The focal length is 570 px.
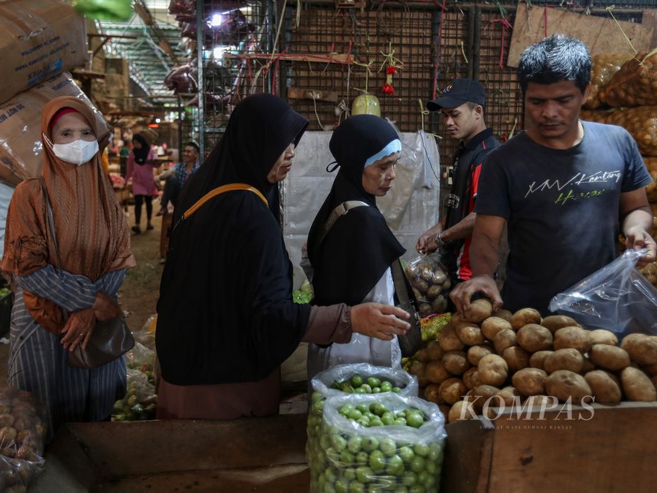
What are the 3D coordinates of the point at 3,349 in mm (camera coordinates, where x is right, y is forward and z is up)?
(-3068, 5454, -974)

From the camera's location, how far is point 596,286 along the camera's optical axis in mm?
1869

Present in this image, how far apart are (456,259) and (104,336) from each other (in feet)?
7.62

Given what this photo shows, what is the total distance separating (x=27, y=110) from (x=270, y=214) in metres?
2.15

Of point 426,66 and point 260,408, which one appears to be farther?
point 426,66

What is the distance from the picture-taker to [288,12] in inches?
197

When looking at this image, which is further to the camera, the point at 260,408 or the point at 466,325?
the point at 260,408

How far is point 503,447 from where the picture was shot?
1.30 metres

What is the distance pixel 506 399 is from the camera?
144 centimetres

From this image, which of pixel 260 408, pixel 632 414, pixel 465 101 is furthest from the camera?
pixel 465 101

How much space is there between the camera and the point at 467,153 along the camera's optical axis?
3608 millimetres

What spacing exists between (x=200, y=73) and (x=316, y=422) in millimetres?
3811

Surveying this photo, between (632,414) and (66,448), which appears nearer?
(632,414)

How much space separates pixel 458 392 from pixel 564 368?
363 millimetres

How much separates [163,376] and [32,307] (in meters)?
0.75

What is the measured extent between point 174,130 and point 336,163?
861 inches

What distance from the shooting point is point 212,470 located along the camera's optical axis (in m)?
2.10

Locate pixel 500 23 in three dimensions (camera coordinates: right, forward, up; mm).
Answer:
(1589, 5196, 2053)

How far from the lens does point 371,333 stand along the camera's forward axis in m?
1.85

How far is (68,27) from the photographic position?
3.58m

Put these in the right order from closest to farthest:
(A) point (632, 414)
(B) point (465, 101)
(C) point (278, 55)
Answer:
(A) point (632, 414)
(B) point (465, 101)
(C) point (278, 55)

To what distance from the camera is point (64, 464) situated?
1944mm

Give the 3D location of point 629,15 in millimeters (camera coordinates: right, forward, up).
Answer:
(2733, 5079, 2092)
